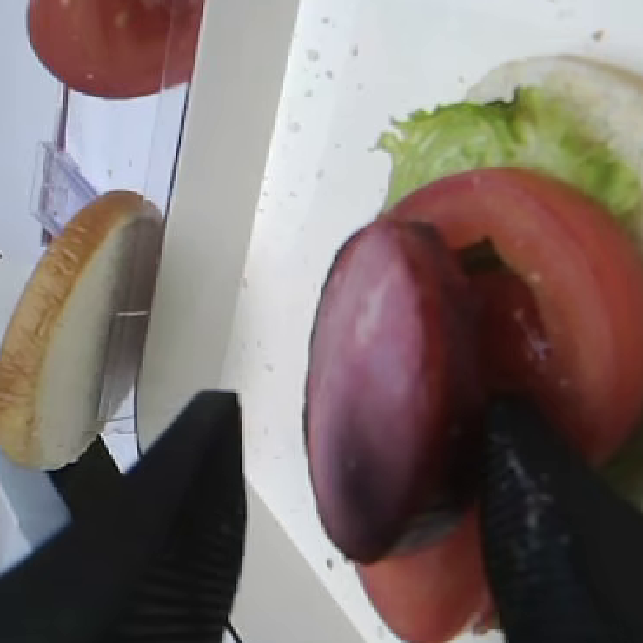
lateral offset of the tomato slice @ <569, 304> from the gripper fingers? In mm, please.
29 to the right
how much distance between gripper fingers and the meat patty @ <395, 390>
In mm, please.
13
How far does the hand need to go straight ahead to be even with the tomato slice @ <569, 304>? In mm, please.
9
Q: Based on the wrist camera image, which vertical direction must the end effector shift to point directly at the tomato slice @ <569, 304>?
up
